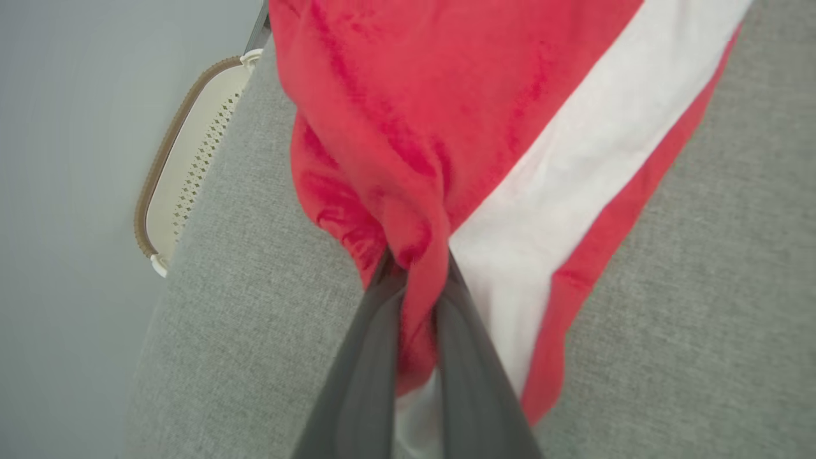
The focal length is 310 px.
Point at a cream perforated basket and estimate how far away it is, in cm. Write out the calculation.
Position in the image: (185, 147)
Opposite edges: (144, 254), (229, 57)
Apparent size = √((229 − 144)² + (254 − 57)²) = 215 px
True size ≈ 29.6 cm
Depth = focal length × true size / apparent size = 310 × 29.6 / 215 = 42.7 cm
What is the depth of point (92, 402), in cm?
39.0
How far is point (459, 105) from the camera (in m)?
0.124
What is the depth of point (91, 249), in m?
0.362
